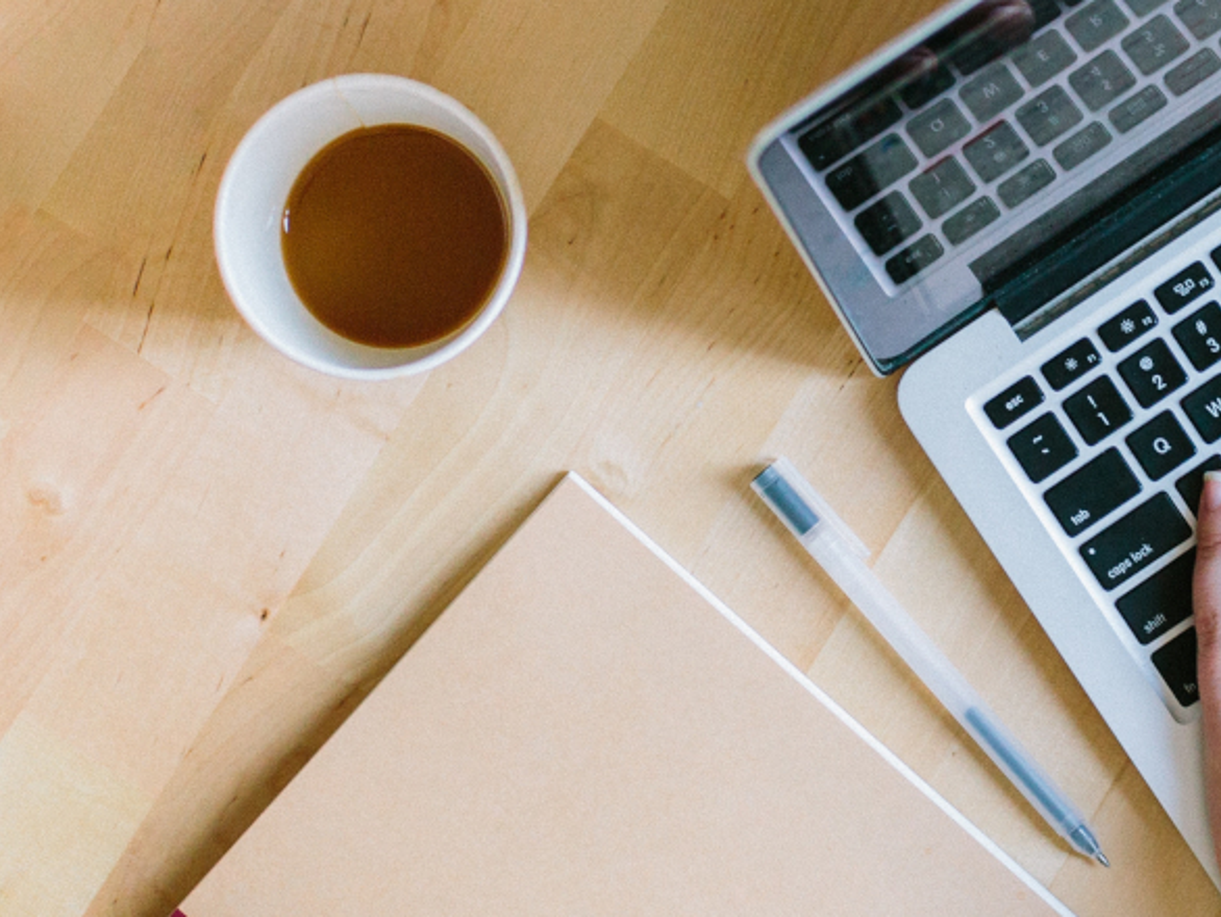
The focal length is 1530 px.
Question: Work out how long the white pen is. Give it in centimeters. Round it. Say it as you would aloud.
Answer: fifteen centimetres

Question: From this photo, how wide is the white coffee cup? Give it in centimeters. Round it. Say it as you would aloud.
Answer: eight centimetres

Question: Compute the depth of the white pen in camera coordinates. Give it in centimeters. Round it. Say it as you would aloud.
Answer: forty-five centimetres

Question: How far away does the white coffee cup sit from the point where this was shot? Give it in centimeters. Round it. Say it as you would aloud.
Answer: forty-one centimetres

